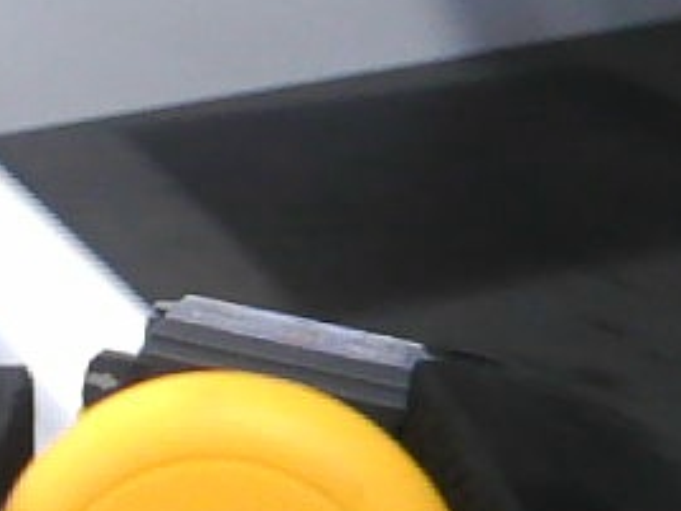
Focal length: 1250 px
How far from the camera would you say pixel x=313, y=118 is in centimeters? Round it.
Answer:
85
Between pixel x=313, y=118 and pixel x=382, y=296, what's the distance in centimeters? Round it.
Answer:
24
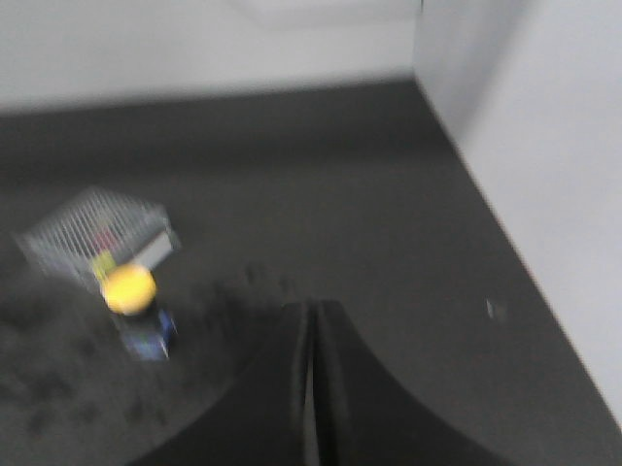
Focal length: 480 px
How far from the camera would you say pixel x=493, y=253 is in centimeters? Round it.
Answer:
48
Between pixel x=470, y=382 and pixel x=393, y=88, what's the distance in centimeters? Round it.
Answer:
57
